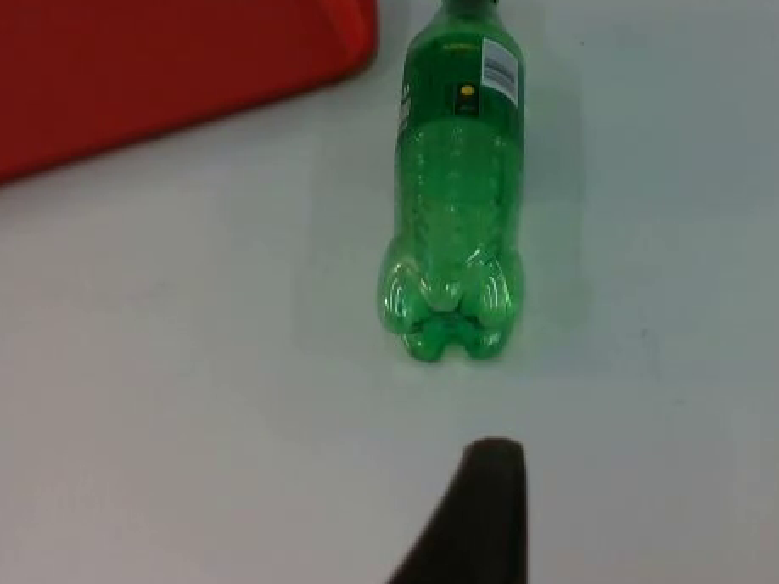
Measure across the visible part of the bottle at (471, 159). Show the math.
Physical size ≈ 5.7 cm
Edge pixels: (397, 158), (521, 160)
Size in pixels = √((521 − 397)² + (160 − 158)²) = 124 px
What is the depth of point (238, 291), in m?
0.483
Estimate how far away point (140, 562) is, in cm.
40.2
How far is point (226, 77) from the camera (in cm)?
56.9
